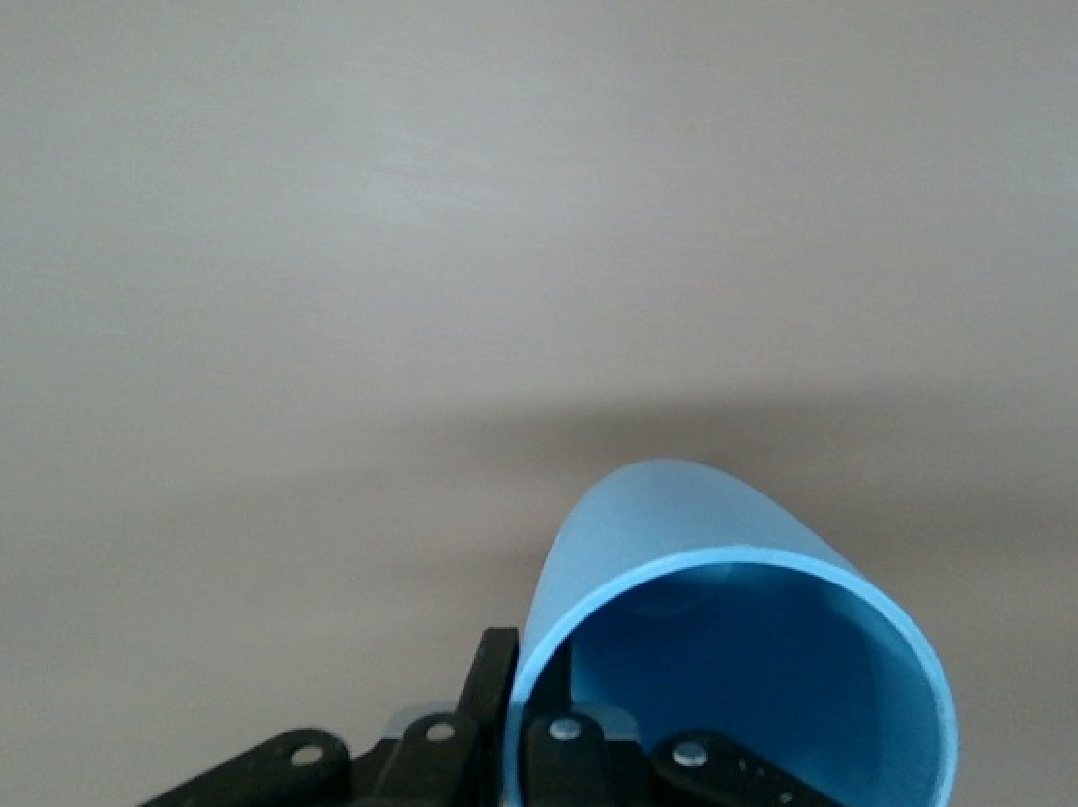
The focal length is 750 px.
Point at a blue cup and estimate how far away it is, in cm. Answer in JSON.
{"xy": [707, 614], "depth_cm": 23.8}
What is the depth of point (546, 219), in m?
0.32
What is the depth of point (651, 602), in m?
0.25
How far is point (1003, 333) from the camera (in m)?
0.33
